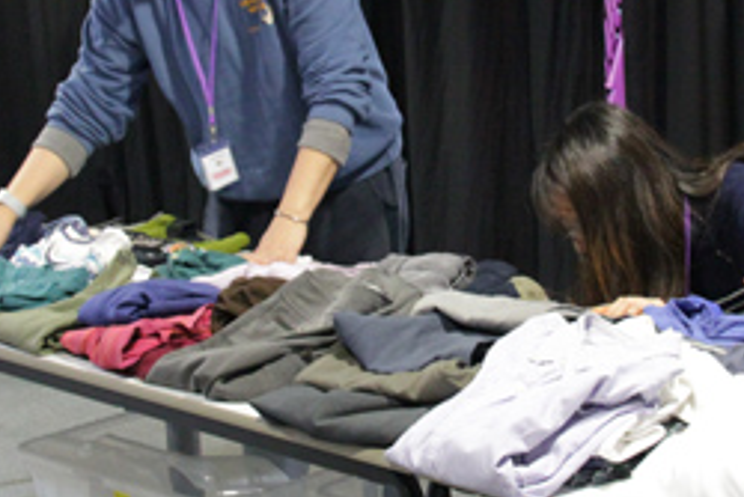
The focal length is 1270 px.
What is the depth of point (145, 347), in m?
1.771
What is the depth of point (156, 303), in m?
1.863
